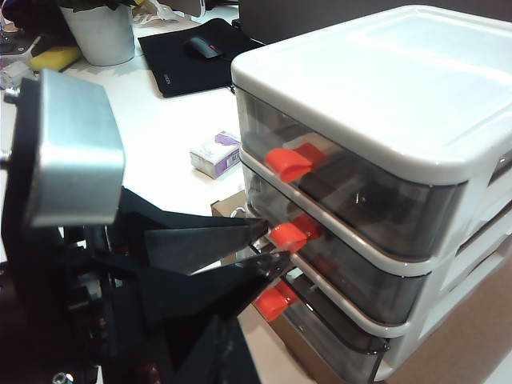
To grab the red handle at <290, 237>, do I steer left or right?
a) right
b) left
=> a
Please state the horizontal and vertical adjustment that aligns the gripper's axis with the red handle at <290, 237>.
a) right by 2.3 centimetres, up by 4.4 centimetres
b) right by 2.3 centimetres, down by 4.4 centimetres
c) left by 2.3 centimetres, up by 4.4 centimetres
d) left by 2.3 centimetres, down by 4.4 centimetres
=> b
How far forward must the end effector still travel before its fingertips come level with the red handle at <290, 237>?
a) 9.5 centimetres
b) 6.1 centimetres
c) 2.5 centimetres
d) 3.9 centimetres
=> a
